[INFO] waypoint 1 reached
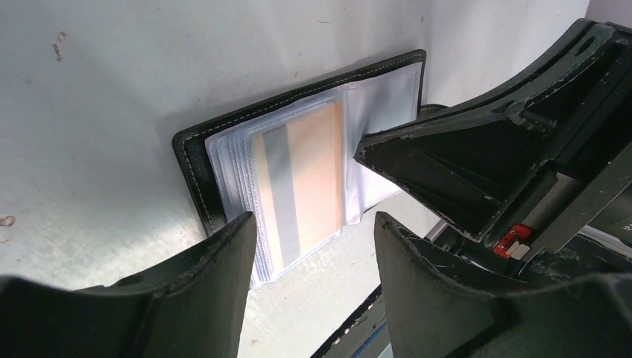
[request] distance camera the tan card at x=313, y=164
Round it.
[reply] 7 inches.
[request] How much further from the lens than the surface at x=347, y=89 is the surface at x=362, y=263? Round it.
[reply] 4 inches.
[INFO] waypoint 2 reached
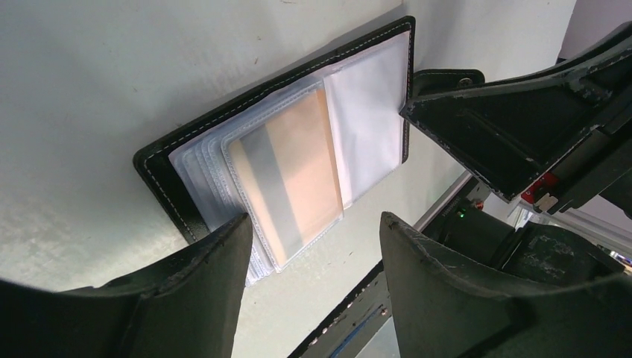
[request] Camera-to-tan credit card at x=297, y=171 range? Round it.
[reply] 6 inches.
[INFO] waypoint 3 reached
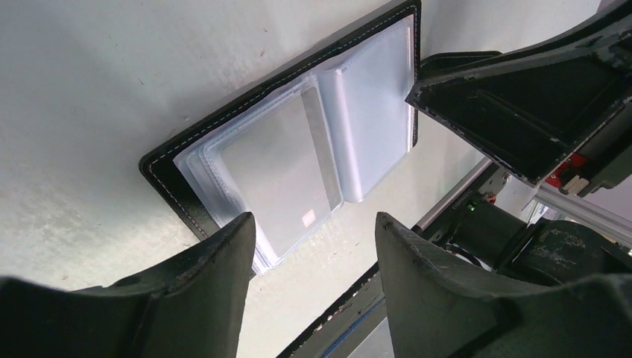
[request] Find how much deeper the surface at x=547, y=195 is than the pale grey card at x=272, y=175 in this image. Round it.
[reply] 18 inches.
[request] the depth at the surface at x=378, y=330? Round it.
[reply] 17 inches.
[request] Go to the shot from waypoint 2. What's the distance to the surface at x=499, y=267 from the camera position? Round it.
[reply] 13 inches.
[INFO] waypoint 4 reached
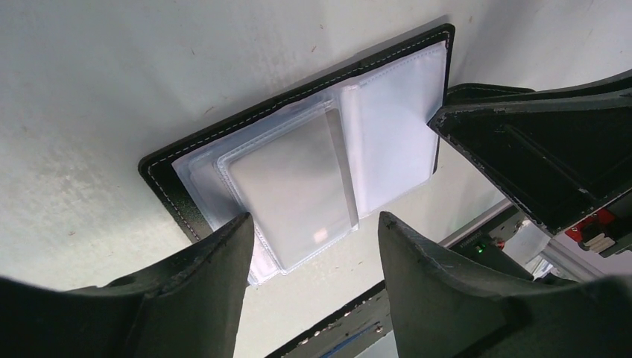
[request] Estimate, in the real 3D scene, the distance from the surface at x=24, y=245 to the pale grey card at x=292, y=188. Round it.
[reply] 4 inches.
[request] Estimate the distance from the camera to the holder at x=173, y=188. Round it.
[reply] 5 inches.
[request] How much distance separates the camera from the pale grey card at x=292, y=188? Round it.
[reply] 6 inches.
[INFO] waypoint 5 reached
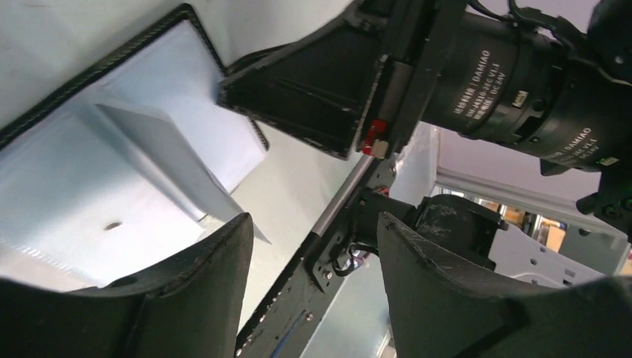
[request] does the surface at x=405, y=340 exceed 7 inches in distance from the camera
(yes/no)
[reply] No.
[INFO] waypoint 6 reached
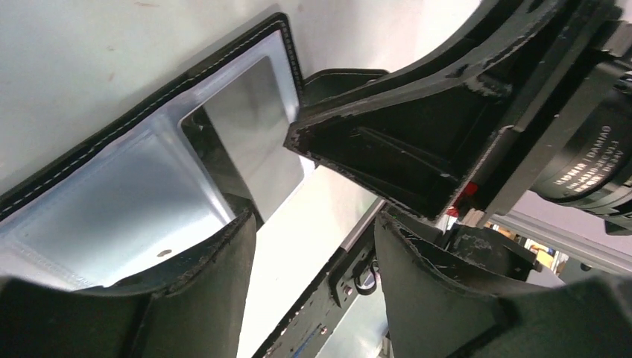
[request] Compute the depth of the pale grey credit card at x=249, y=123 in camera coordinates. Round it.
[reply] 6 inches.
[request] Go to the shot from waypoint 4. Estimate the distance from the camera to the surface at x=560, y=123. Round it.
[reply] 6 inches.
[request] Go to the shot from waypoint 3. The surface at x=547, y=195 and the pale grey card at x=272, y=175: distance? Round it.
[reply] 26 inches.
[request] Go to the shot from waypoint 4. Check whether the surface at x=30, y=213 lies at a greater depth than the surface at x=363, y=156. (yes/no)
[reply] No.
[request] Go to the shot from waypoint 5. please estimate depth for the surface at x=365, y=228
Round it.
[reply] 14 inches.
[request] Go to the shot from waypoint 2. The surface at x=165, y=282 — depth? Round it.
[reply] 3 inches.
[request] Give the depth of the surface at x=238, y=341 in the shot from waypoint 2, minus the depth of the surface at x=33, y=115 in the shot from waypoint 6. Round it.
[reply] 5 inches.
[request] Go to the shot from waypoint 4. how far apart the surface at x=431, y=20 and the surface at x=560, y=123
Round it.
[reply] 3 inches.
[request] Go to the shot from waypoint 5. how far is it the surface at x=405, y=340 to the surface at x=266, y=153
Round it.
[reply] 7 inches.
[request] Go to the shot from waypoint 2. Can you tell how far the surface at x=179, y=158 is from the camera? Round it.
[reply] 5 inches.
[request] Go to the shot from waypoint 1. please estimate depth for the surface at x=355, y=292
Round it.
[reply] 11 inches.
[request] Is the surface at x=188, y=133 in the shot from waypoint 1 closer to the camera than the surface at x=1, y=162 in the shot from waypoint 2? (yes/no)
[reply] No.
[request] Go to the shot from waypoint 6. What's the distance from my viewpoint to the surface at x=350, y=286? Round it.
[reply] 14 inches.
